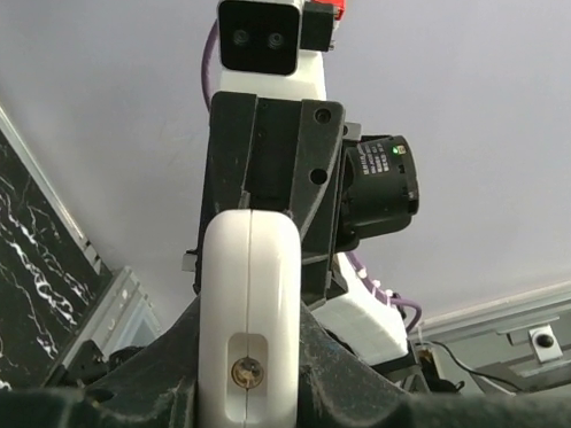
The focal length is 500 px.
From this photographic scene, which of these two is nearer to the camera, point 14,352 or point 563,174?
point 14,352

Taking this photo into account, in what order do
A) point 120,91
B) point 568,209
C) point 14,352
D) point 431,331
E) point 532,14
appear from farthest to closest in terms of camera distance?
point 431,331 → point 568,209 → point 120,91 → point 532,14 → point 14,352

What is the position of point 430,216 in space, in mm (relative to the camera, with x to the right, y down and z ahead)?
(226, 4, 795)

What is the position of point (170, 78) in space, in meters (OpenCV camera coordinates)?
(-0.167, -0.196, 0.720)

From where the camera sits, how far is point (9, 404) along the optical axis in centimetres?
3.3

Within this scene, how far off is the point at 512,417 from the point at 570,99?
78.5 cm

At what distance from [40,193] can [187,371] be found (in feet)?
2.379

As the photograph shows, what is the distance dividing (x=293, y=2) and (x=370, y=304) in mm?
301

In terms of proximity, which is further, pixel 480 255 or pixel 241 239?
pixel 480 255

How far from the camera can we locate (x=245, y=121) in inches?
9.45

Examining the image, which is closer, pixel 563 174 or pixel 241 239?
pixel 241 239

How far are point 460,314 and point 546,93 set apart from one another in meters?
0.380

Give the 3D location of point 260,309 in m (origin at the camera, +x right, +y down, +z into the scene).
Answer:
(-0.004, 0.016, 0.080)

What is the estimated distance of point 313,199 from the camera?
22.2 centimetres

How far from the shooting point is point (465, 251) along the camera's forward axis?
82.0cm

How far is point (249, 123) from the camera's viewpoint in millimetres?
239

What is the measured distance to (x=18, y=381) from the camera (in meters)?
0.563

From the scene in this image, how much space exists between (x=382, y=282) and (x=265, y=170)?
642 mm

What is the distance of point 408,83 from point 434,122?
7.0 centimetres

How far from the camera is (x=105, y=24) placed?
2.273 ft

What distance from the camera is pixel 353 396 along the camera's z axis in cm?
7.4

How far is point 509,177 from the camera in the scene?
760 mm

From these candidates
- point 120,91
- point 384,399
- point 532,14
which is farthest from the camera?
point 120,91
